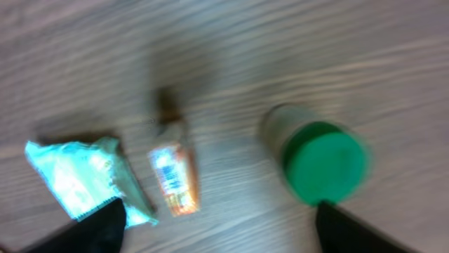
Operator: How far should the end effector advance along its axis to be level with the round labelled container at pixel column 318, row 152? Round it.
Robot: 0.07 meters
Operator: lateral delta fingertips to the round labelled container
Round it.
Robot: right by 0.07 meters
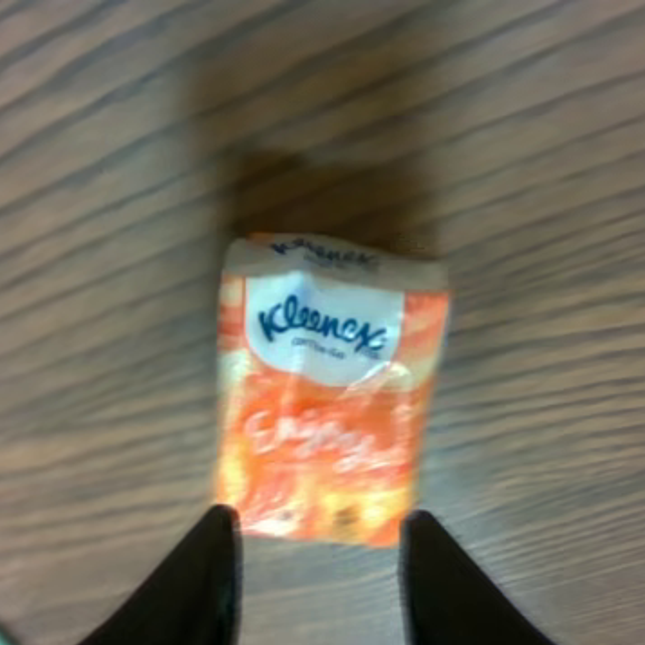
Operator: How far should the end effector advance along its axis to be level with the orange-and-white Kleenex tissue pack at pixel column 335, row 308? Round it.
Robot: 0.03 meters
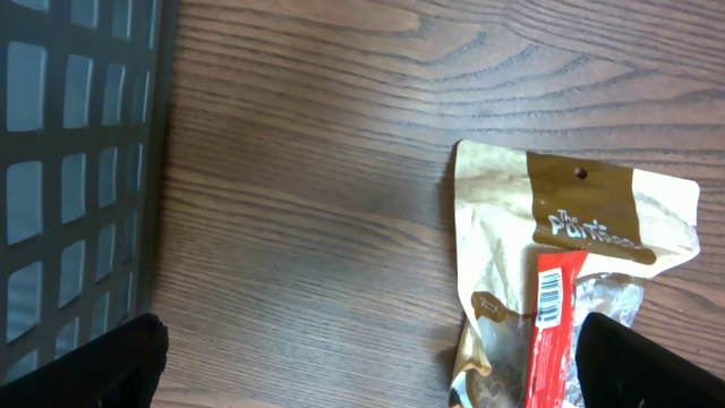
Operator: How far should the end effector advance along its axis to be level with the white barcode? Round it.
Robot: 0.09 meters
